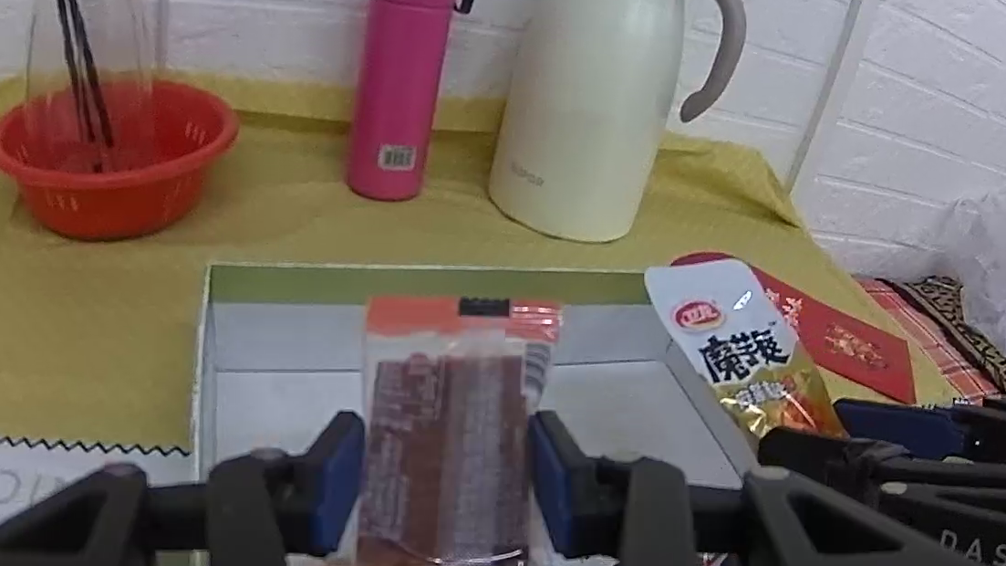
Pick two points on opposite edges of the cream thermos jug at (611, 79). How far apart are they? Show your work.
Physical size ≈ 15.0 cm
Edge pixels: (520, 44), (700, 114)
Apparent size = √((700 - 520)² + (114 - 44)²) = 193 px
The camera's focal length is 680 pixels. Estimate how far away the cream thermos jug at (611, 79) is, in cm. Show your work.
Distance = focal length × physical size / apparent size = 680 × 15.0 / 193 = 52.8 cm
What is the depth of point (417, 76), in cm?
49.9
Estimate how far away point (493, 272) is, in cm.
35.1
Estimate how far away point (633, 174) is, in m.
0.537
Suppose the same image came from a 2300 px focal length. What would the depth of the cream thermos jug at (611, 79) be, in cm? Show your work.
Distance = focal length × physical size / apparent size = 2300 × 15.0 / 193 = 178.8 cm
